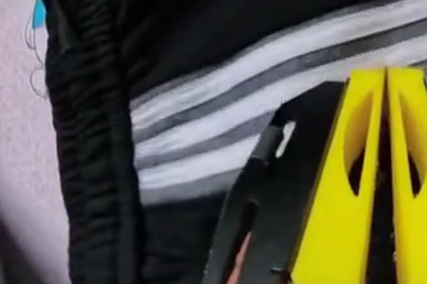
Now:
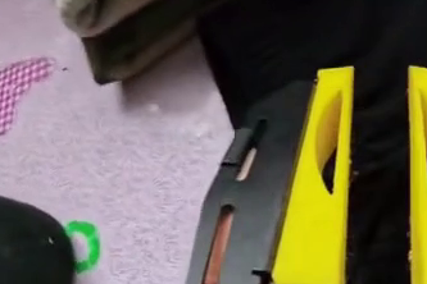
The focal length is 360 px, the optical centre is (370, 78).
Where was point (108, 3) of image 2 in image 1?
out of view
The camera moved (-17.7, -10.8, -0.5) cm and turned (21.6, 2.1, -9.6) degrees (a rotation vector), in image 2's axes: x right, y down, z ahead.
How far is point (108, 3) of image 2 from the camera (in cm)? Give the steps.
Match in image 1: out of view, so can't triangulate
Estimated depth: about 21.1 cm
